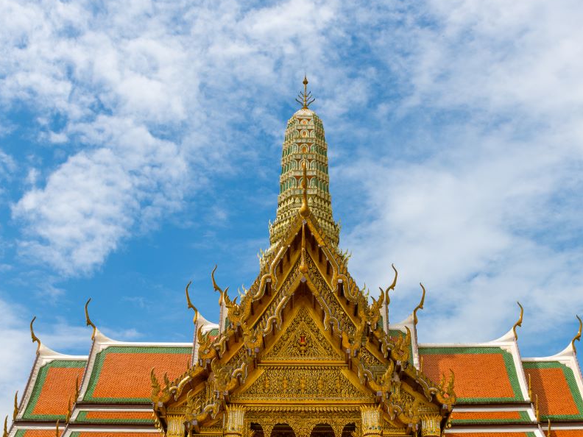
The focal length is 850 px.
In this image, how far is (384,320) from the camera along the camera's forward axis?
2480 cm

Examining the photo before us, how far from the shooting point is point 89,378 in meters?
23.6

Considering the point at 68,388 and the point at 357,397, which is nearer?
the point at 357,397

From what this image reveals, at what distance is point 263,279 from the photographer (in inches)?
672

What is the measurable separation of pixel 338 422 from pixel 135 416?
310 inches

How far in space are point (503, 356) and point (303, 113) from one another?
13.4 metres

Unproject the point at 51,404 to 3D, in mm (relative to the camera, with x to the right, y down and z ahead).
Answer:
(-6676, 5206, 23389)

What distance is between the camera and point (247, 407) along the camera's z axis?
1583cm

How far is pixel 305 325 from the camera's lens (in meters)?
16.6

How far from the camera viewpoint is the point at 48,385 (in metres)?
24.2

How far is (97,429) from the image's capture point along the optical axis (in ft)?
69.6

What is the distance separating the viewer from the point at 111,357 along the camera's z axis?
2466 cm

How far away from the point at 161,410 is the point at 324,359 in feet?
11.0

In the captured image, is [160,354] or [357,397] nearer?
[357,397]

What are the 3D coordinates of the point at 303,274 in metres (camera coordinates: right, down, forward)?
(0.25, 1.14, 16.96)

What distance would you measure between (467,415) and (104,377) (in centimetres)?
1009

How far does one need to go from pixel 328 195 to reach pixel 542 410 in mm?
11478

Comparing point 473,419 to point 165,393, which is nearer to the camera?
point 165,393

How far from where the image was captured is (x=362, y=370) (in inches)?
627

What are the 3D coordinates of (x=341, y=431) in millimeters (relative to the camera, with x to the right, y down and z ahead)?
(947, 4069, 15842)

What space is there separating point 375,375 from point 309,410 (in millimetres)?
1451
